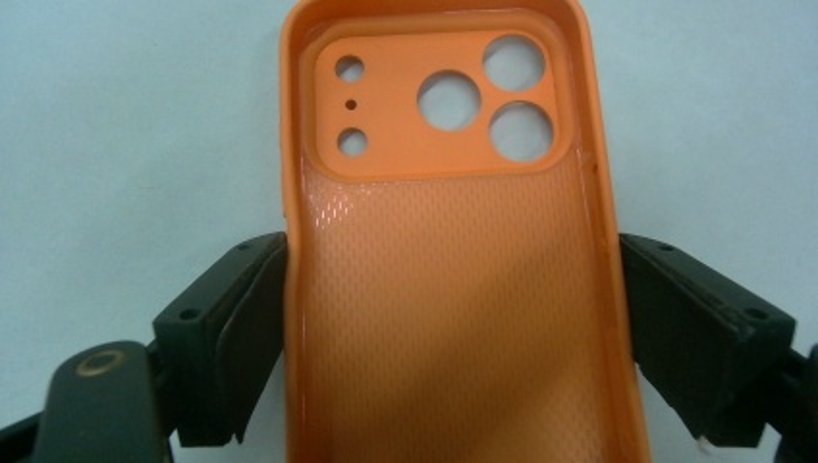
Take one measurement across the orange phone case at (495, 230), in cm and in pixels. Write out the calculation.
Real span ~ 6.6 cm
Endpoints: (289, 234), (615, 228)
Apparent span = sqrt((615 - 289)**2 + (234 - 228)**2) = 326 px
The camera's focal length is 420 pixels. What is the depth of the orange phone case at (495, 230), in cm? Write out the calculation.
Distance = focal length * real span / apparent span = 420 * 6.6 / 326 = 8.5 cm
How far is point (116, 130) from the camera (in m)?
0.108
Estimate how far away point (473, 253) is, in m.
0.089
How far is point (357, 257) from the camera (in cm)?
8.9
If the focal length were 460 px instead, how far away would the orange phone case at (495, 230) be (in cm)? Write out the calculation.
Distance = focal length * real span / apparent span = 460 * 6.6 / 326 = 9.3 cm
